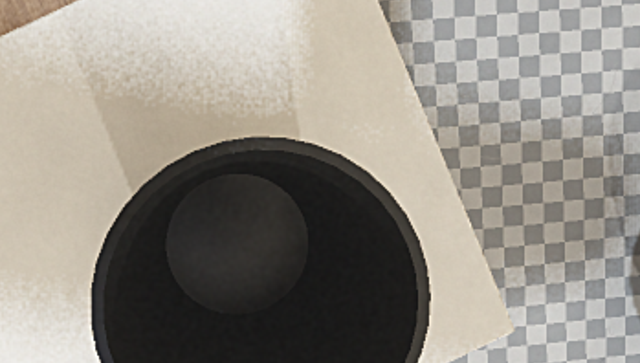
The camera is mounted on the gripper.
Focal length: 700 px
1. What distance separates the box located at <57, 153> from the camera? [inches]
~9.2 in
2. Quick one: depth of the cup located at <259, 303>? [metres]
~0.249 m
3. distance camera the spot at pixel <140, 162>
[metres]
~0.240 m
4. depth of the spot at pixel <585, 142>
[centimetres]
~36.1 cm
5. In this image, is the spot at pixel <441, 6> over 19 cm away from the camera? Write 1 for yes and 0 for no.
1
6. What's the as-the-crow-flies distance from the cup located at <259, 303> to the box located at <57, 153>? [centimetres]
~8.9 cm
